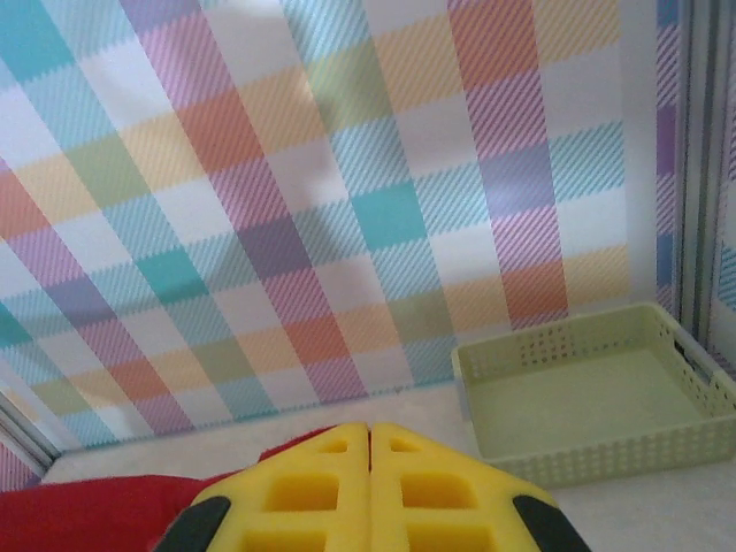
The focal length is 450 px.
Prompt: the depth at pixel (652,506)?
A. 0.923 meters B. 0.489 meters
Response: B. 0.489 meters

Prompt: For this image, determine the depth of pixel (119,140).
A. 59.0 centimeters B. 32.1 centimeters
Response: A. 59.0 centimeters

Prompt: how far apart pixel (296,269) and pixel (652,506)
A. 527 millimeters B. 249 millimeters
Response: A. 527 millimeters

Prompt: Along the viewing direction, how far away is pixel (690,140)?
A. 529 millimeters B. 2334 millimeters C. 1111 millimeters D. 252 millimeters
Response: A. 529 millimeters

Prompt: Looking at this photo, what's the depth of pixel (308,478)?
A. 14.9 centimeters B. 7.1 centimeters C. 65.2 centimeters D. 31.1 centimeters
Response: B. 7.1 centimeters

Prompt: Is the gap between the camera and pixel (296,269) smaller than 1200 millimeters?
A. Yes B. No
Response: A. Yes

